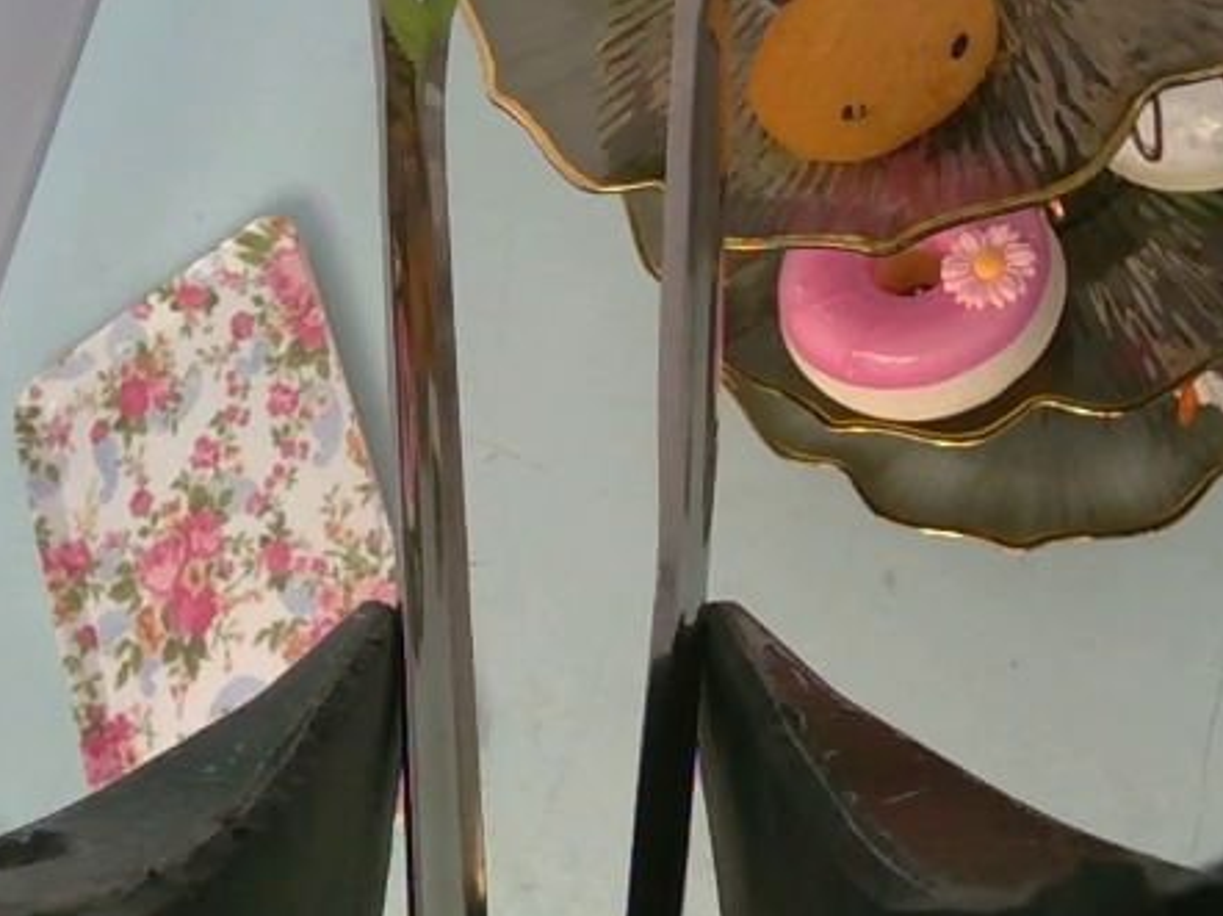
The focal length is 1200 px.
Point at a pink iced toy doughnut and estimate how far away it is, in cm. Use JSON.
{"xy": [920, 327], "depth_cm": 28.4}
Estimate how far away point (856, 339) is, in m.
0.29
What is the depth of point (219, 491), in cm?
59.2
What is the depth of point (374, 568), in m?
0.54
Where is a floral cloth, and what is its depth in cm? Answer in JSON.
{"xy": [195, 460], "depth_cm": 60.3}
